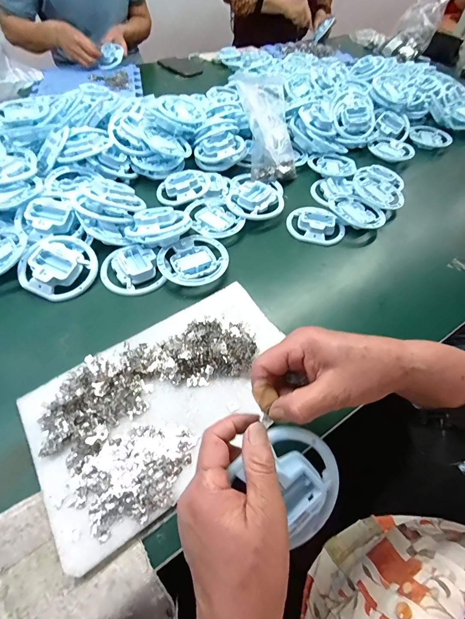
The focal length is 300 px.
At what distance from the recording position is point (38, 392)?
333 mm

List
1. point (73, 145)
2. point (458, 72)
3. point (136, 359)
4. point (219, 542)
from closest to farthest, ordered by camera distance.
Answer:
point (219, 542), point (136, 359), point (73, 145), point (458, 72)

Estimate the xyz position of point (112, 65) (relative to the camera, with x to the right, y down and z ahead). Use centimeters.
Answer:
(-39.0, -79.7, 97.3)

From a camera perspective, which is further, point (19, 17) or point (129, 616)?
point (19, 17)

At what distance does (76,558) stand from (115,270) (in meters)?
0.34

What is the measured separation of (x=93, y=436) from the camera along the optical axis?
0.980 ft

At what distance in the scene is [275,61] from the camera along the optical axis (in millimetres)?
1006

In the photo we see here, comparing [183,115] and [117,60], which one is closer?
[183,115]

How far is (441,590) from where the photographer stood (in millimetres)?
259

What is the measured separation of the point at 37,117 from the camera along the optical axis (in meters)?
0.67

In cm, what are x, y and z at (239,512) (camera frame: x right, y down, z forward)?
(0.5, 13.4, 19.7)

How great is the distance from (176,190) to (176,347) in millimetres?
335

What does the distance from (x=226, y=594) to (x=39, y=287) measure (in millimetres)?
414

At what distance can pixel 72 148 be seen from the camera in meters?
0.54

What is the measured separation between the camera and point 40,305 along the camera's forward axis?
419 millimetres

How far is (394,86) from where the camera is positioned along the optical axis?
764 mm

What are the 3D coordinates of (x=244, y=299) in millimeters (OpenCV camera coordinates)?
(18, -14, 429)

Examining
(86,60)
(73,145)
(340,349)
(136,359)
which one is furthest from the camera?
(86,60)

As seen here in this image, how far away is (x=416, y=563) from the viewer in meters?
0.29

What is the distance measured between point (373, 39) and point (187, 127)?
1118 mm

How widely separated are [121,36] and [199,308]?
1112 mm

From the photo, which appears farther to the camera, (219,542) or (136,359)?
(136,359)

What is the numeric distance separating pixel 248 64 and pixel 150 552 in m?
1.25
